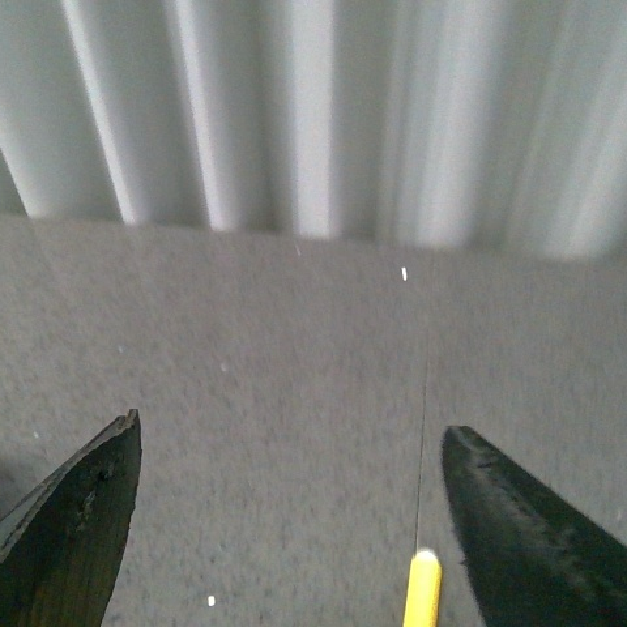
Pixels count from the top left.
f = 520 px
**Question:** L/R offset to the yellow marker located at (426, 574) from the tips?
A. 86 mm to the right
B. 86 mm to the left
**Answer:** A.

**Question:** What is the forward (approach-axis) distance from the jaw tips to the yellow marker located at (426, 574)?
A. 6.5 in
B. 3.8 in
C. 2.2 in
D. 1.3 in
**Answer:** B.

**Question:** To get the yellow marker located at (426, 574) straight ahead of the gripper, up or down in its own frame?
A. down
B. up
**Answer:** A.

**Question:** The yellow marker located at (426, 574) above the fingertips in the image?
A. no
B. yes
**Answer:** A.

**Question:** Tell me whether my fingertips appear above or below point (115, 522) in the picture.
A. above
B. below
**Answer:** A.

